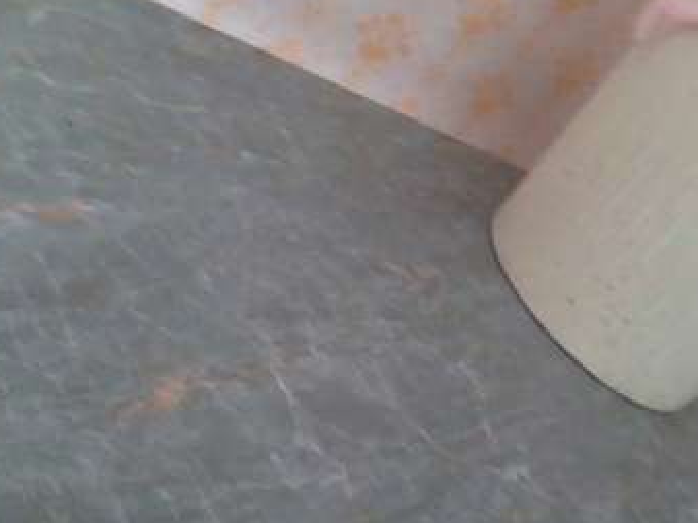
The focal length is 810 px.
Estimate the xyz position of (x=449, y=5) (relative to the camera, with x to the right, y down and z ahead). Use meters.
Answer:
(0.088, -0.220, 0.708)

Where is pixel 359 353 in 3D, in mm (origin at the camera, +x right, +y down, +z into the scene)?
(6, 49, 425)

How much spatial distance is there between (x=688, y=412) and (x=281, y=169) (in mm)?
387

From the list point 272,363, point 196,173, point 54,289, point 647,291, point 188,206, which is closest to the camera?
point 54,289

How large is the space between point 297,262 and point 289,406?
109 millimetres

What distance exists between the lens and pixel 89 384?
30.7cm

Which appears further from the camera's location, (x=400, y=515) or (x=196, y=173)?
(x=196, y=173)

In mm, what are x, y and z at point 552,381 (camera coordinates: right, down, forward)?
(137, 81, 533)

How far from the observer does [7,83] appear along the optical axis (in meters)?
0.409

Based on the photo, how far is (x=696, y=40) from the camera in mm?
507

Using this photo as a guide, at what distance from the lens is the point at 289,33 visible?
67.6cm

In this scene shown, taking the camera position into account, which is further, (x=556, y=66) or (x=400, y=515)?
(x=556, y=66)

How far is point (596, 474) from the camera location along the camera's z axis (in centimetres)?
48.1

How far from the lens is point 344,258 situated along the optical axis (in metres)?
0.484

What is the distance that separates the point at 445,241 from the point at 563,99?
32.3cm

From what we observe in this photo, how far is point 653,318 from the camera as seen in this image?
54.3cm

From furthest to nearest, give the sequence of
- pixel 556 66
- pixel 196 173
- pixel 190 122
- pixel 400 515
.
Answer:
1. pixel 556 66
2. pixel 190 122
3. pixel 196 173
4. pixel 400 515

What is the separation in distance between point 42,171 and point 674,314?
0.400 metres

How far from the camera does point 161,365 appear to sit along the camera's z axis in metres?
0.336

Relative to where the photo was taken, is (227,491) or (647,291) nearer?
(227,491)

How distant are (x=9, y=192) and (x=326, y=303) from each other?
0.544ft

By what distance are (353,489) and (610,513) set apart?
7.68 inches

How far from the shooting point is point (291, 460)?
13.39 inches
